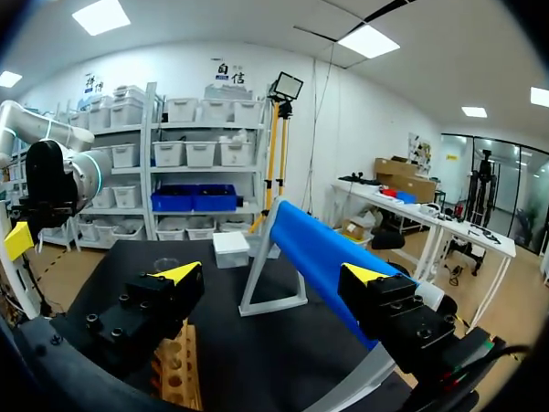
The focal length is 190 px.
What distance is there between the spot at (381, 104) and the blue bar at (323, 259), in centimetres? roughly 371.7 cm
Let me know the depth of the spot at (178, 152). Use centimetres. It's 153.0 cm away.
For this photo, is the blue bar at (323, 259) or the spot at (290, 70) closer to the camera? The nearer one is the blue bar at (323, 259).
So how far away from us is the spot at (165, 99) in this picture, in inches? Somewhere near 69.3 in.
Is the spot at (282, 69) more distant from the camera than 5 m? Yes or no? no
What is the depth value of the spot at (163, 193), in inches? 69.6 in.
